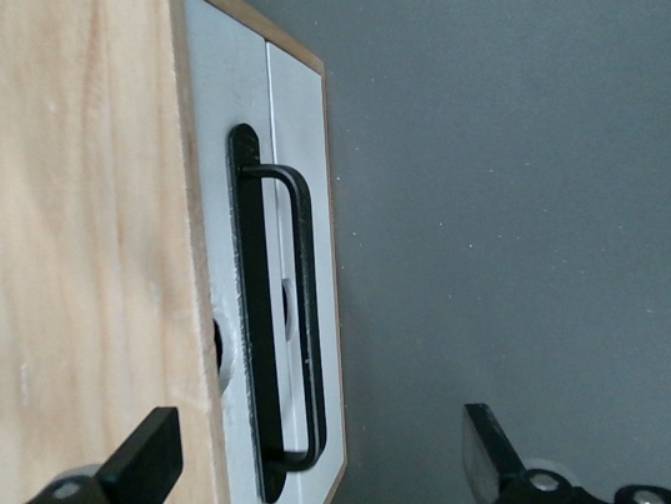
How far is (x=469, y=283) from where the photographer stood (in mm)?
383

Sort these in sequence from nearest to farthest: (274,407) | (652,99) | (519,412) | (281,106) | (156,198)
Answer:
(156,198), (274,407), (281,106), (652,99), (519,412)

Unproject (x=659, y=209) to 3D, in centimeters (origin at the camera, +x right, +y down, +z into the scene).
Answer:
(23.3, -3.1, 33.8)

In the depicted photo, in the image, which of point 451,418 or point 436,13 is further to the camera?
point 451,418

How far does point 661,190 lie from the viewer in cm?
33.6

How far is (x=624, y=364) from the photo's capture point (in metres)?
0.359

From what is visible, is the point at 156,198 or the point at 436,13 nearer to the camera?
the point at 156,198

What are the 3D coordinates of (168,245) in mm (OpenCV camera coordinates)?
(-71, -3, 207)

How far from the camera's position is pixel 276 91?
0.293 meters

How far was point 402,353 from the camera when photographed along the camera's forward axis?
40.7 centimetres

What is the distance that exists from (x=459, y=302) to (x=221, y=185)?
0.755 ft

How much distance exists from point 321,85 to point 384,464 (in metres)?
0.327

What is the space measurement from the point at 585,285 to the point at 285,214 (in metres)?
0.236

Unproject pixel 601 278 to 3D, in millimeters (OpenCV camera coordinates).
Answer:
(201, 20, 355)

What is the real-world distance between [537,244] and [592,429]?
0.154m

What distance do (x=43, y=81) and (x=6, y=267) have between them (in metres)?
0.088

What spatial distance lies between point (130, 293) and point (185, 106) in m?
0.084

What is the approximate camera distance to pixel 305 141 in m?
0.341

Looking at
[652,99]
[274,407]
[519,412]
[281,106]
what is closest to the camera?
[274,407]

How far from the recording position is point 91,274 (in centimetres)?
22.0

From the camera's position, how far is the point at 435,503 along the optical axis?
1.373 ft

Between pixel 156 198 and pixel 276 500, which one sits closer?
pixel 156 198

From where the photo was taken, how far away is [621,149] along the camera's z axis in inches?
13.36
